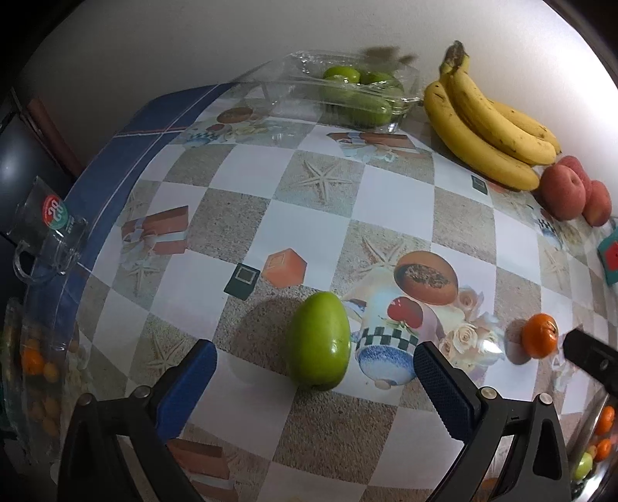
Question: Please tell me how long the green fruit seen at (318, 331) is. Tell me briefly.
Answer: The estimated length of the green fruit seen at (318, 331) is 5.4 centimetres.

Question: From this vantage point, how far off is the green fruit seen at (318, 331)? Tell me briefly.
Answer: The distance from the camera to the green fruit seen at (318, 331) is 11.9 centimetres.

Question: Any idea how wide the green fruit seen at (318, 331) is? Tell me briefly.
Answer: For the green fruit seen at (318, 331), the width is 3.4 centimetres.

